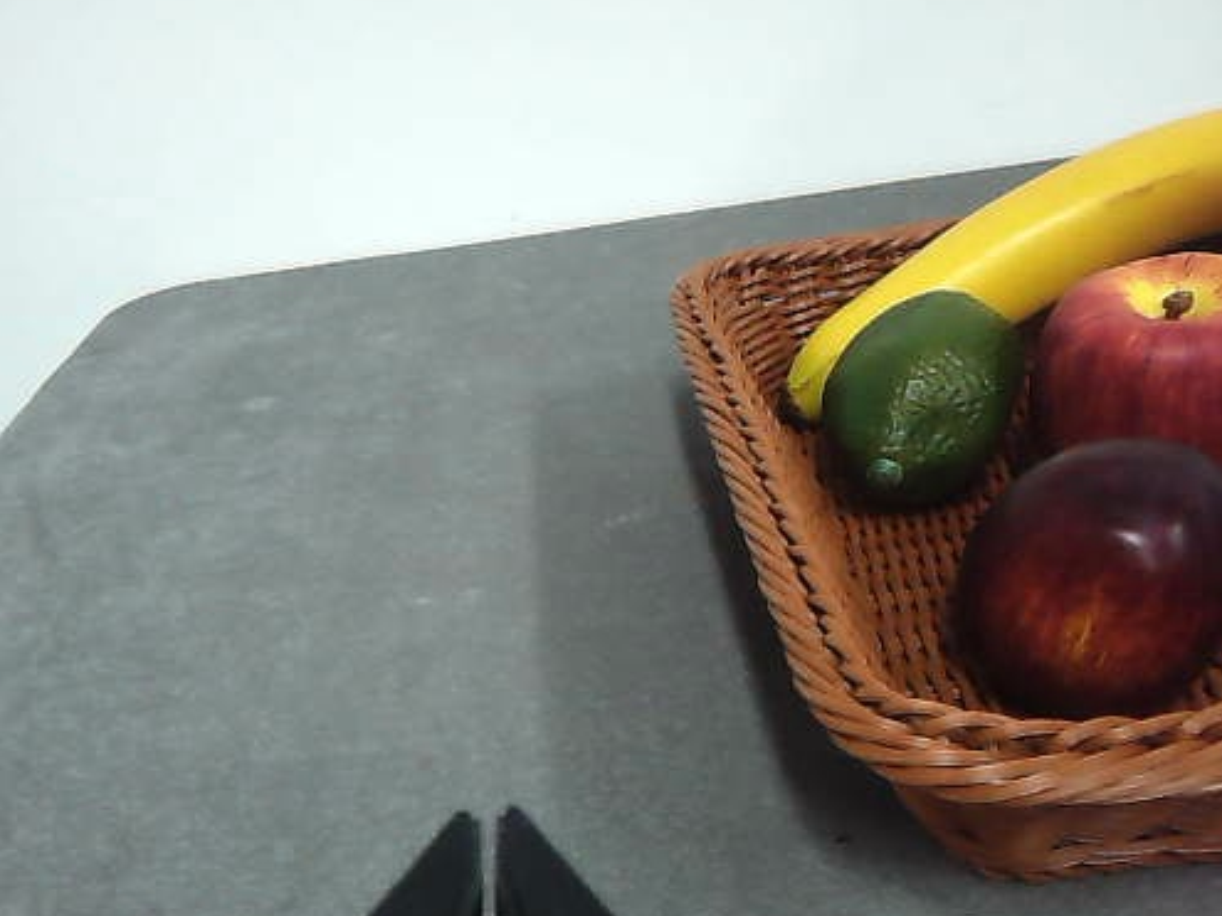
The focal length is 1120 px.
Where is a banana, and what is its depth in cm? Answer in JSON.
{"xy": [1171, 183], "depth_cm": 36.3}
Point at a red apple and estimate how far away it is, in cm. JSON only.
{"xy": [1149, 349], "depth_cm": 29.7}
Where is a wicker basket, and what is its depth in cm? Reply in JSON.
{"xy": [1028, 796], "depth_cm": 20.1}
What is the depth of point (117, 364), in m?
0.623
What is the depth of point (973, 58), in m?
0.644
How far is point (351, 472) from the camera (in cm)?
46.0
